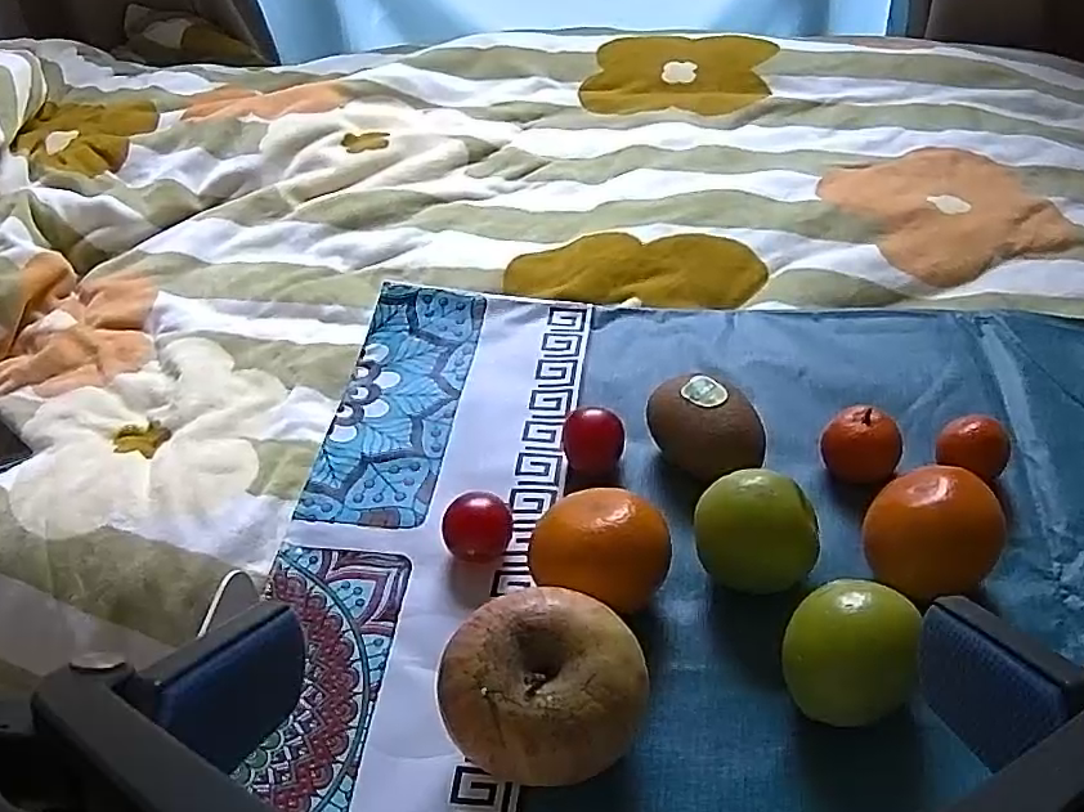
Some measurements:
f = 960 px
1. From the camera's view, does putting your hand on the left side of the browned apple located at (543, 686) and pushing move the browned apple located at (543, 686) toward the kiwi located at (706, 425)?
Yes.
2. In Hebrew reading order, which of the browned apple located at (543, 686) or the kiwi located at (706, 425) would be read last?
The browned apple.
